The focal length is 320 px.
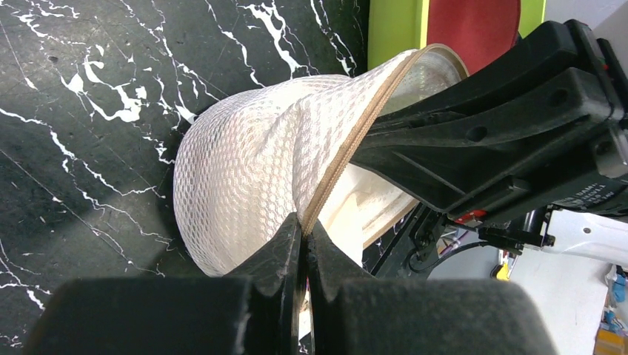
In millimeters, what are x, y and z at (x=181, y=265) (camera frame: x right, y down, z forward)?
(-94, 63, 236)

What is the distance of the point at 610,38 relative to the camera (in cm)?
14.2

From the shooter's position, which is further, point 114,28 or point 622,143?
point 114,28

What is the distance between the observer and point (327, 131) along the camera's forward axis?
0.420ft

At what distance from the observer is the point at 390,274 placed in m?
0.450

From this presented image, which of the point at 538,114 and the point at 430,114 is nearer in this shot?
the point at 538,114

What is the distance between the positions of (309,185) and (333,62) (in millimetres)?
223

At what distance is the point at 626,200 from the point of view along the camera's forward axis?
16.5 centimetres

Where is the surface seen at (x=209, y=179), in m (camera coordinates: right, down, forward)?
(-0.054, -0.001, 0.175)

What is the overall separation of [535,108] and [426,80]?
0.216ft

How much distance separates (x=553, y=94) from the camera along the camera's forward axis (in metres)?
0.131

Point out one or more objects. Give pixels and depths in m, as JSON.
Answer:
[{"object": "tan zipper", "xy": [356, 141], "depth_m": 0.123}]

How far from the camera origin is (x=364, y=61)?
13.36 inches

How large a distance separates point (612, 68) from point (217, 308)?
18.5 cm

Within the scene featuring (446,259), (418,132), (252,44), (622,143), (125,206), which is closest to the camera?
(622,143)

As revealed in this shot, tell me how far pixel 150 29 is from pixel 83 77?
0.050 meters

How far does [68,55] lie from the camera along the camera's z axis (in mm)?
173

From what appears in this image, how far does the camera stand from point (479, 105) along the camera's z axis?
0.161m
